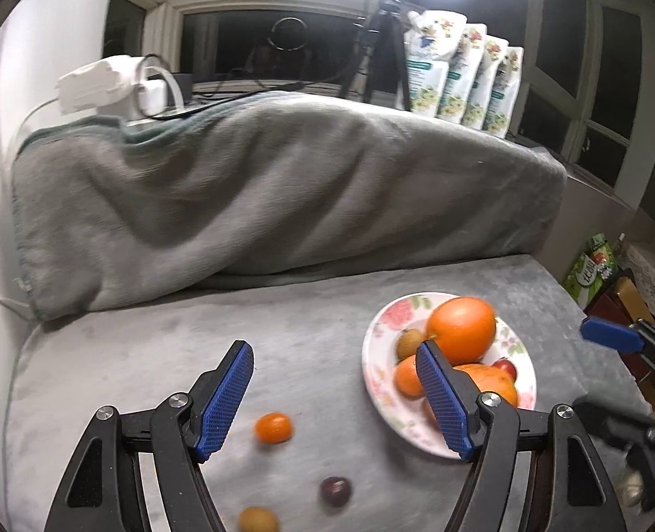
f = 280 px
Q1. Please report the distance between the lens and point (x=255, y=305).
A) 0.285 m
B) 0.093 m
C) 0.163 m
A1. A

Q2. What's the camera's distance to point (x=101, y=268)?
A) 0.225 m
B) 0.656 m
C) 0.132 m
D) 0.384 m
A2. A

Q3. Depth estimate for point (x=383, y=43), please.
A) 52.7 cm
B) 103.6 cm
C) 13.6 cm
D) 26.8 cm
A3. D

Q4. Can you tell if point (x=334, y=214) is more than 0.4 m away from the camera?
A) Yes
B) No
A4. B

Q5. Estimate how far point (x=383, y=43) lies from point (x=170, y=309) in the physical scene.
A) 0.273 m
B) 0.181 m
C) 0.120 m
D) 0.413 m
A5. D

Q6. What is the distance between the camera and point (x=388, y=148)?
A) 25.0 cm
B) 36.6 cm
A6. A

